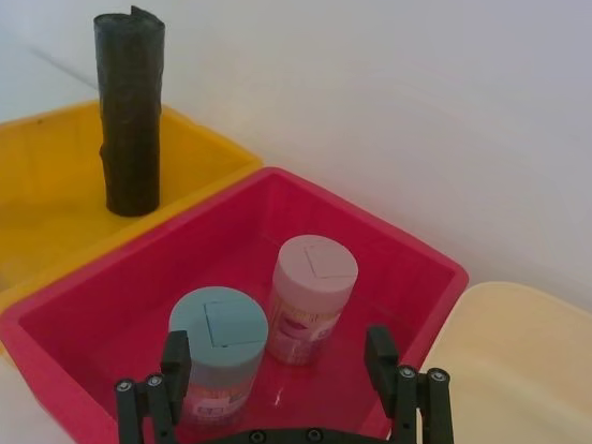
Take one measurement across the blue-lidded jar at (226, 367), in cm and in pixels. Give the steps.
Physical span ≈ 6.8 cm
Edge pixels: (210, 287), (235, 412)
Span in pixels = √((235 − 210)² + (412 − 287)²) = 127 px
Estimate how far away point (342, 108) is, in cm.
35.4
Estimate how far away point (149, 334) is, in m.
0.286
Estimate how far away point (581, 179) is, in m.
0.278
